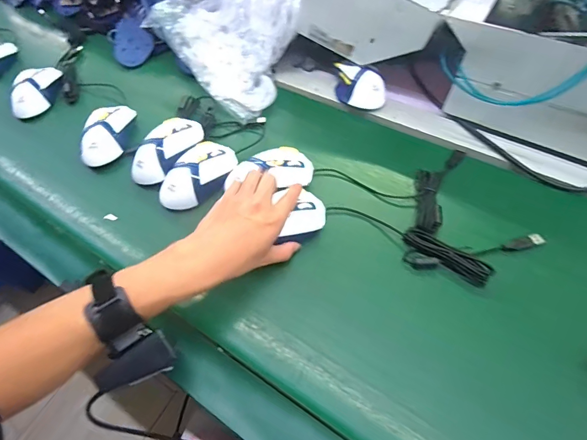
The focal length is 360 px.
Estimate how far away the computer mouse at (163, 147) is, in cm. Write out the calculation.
Edges: (195, 121), (134, 182)
Physical span ≈ 12.7 cm
Span in pixels = √((195 − 134)² + (182 − 121)²) = 86 px
Distance = focal length × physical span / span in pixels = 360 × 12.7 / 86 = 53.2 cm
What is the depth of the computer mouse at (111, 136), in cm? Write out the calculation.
Edges: (106, 107), (106, 165)
Physical span ≈ 9.1 cm
Span in pixels = 165 − 107 = 58 px
Distance = focal length × physical span / span in pixels = 360 × 9.1 / 58 = 56.5 cm
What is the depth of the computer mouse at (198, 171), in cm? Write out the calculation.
Edges: (221, 144), (171, 210)
Physical span ≈ 11.6 cm
Span in pixels = √((221 − 171)² + (210 − 144)²) = 83 px
Distance = focal length × physical span / span in pixels = 360 × 11.6 / 83 = 50.3 cm
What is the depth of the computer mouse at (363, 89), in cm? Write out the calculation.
Edges: (334, 88), (385, 88)
Physical span ≈ 8.3 cm
Span in pixels = 385 − 334 = 51 px
Distance = focal length × physical span / span in pixels = 360 × 8.3 / 51 = 58.6 cm
